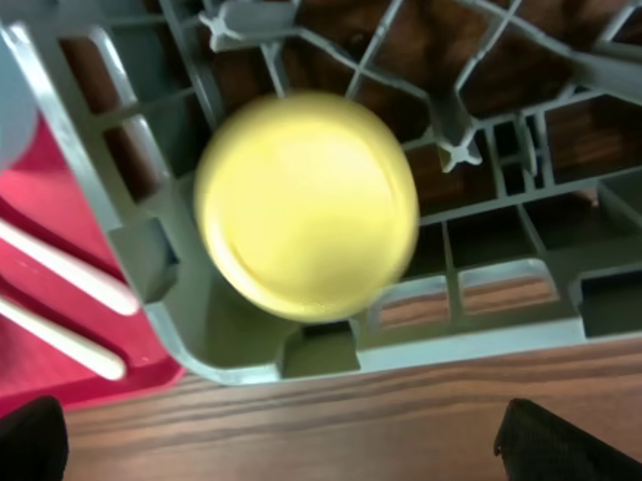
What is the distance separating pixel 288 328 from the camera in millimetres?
180

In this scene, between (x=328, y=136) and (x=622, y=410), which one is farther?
(x=622, y=410)

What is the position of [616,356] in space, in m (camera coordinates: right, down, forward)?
(0.150, 0.059, 0.255)

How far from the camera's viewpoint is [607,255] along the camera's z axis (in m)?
0.160

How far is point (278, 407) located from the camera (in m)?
0.313

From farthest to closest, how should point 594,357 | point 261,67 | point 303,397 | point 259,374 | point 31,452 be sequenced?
point 303,397, point 594,357, point 261,67, point 259,374, point 31,452

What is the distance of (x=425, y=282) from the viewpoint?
0.589ft

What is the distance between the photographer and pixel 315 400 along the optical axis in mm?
304

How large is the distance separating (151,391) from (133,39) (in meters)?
0.219

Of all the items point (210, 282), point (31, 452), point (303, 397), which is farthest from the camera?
point (303, 397)

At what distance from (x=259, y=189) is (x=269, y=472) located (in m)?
0.258

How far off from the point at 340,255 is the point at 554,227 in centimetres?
9.8

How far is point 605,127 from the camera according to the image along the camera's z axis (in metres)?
0.208

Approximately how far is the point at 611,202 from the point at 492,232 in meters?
0.045

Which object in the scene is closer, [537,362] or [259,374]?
[259,374]

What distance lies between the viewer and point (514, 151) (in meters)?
0.206

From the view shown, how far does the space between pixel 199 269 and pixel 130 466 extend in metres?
0.272

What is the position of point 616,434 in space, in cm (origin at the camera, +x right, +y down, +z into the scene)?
(16.3, 10.7, 27.5)

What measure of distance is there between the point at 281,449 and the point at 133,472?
0.454 feet

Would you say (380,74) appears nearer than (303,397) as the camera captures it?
Yes

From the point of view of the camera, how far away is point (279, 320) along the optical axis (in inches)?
7.32

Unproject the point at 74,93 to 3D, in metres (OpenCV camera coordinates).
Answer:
(-0.077, -0.046, 0.143)

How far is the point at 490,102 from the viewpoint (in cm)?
20.7
